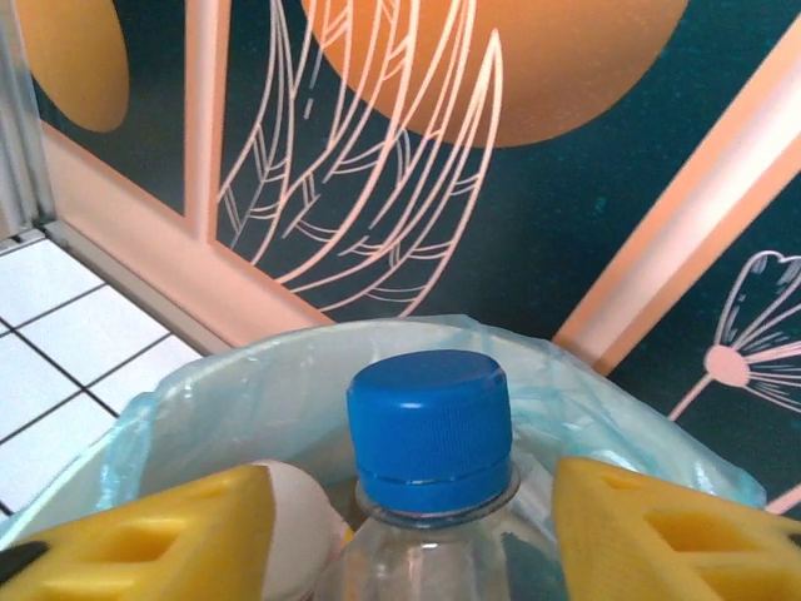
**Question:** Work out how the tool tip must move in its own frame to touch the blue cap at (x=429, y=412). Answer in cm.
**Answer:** Seen from the gripper's frame, the fingertips reach the blue cap at (x=429, y=412) by moving 0.3 cm right, 1.7 cm up and 0.1 cm forward.

